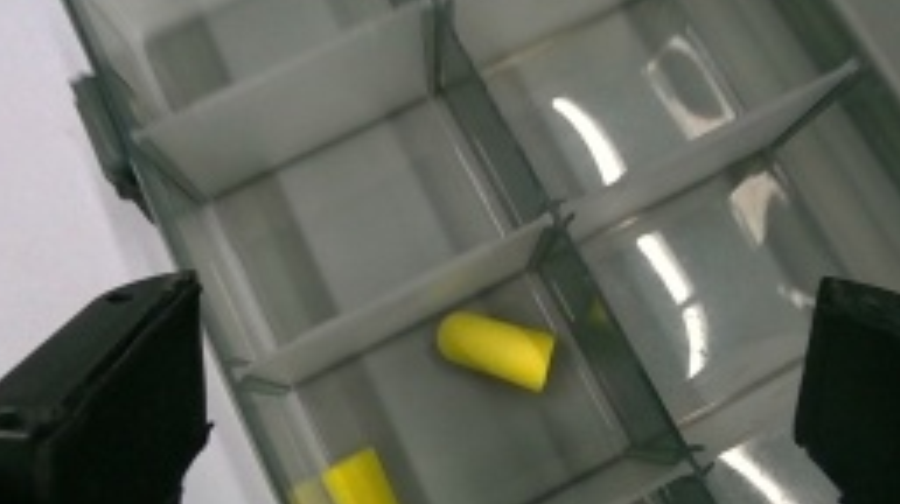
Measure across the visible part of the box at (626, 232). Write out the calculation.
Physical size ≈ 13.2 cm
Endpoints: (243, 416), (897, 104)
Size in pixels = √((897 - 243)² + (416 - 104)²) = 725 px
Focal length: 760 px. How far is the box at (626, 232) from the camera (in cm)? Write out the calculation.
Distance = focal length × physical size / size in pixels = 760 × 13.2 / 725 = 13.8 cm
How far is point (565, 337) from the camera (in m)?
0.171
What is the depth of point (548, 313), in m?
0.172
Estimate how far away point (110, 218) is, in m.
0.183
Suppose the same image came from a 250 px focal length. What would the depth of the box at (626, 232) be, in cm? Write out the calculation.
Distance = focal length × physical size / size in pixels = 250 × 13.2 / 725 = 4.6 cm
